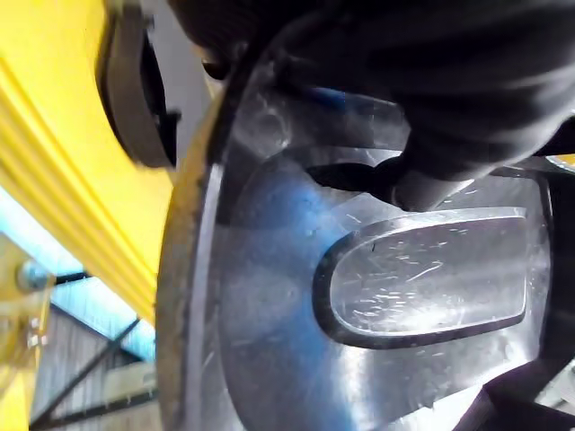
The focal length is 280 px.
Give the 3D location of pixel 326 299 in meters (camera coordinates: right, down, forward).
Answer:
(0.015, 0.031, 0.130)

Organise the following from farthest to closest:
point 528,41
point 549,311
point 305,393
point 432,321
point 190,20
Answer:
point 549,311, point 432,321, point 305,393, point 190,20, point 528,41

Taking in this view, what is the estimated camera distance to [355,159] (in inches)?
4.78

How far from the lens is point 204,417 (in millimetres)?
86

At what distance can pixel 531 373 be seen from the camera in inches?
9.14

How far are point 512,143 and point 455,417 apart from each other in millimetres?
187

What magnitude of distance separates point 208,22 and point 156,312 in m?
0.072

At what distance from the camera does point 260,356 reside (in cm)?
10.6

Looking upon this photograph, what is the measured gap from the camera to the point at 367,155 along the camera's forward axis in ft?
0.403

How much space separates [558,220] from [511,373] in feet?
0.497

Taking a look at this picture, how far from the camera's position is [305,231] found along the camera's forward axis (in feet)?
0.385

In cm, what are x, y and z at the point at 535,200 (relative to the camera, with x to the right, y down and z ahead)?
(18.9, -2.5, 21.8)

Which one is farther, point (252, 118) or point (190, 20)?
point (252, 118)

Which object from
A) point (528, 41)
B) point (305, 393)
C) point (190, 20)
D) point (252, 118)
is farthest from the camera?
point (305, 393)

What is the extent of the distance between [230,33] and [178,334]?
0.072 metres

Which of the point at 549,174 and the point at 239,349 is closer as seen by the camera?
the point at 239,349

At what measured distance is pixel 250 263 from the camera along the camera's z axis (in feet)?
0.324

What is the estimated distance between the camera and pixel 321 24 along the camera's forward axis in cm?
5.6

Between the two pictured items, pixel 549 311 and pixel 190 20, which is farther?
pixel 549 311

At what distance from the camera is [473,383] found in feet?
0.630

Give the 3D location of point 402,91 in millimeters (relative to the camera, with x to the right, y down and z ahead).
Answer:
(27, -35, 69)

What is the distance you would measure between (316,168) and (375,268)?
63 millimetres

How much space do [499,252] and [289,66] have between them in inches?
7.88
